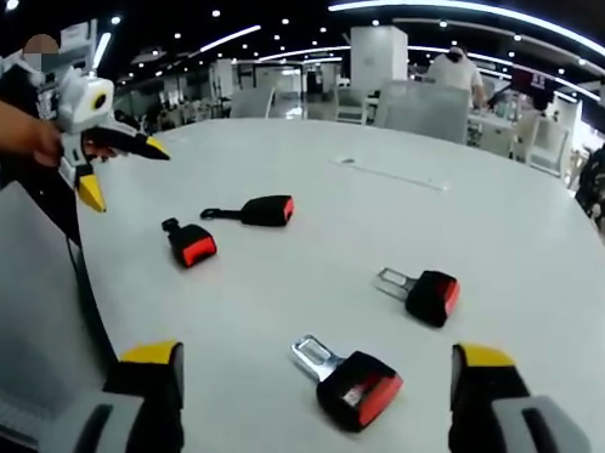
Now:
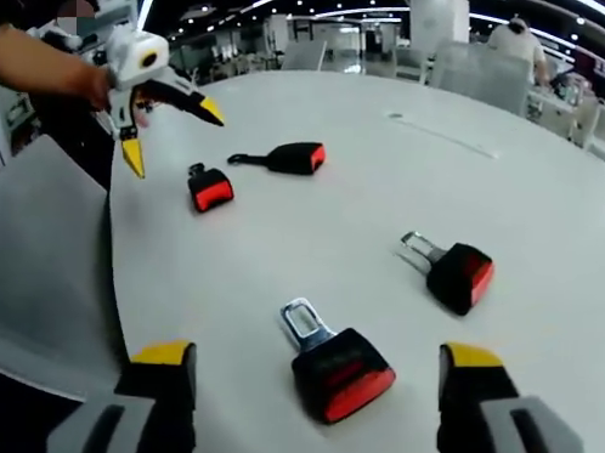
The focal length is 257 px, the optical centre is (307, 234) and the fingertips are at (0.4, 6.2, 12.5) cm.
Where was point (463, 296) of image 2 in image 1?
[439, 312]
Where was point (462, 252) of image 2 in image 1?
[431, 277]
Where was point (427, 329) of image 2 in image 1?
[414, 343]
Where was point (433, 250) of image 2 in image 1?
[406, 280]
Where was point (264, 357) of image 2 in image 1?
[283, 387]
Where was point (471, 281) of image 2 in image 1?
[443, 299]
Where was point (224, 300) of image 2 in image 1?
[232, 345]
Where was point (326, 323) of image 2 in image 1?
[334, 351]
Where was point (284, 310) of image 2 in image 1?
[295, 346]
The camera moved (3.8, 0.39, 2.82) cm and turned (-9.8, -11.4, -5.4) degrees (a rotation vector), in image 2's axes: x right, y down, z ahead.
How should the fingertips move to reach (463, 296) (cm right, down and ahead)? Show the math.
Match in image 1: (439, 312)
Lens distortion: too large to triangulate
Depth by eye: about 15.5 cm
Right of the camera: about 11.2 cm
Down from the camera: about 4.5 cm
From the fingertips = (right, down, depth) - fingertips = (11.2, 4.5, 15.5) - (0.4, 6.2, 12.5) = (10.8, -1.7, 3.0) cm
Between the fingers? no
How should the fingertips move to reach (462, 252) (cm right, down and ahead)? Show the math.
Match in image 1: (431, 277)
Lens distortion: too large to triangulate
Depth by eye: about 17.6 cm
Right of the camera: about 12.2 cm
Down from the camera: about 1.4 cm
From the fingertips = (right, down, depth) - fingertips = (12.2, 1.4, 17.6) - (0.4, 6.2, 12.5) = (11.8, -4.8, 5.1) cm
Between the fingers? no
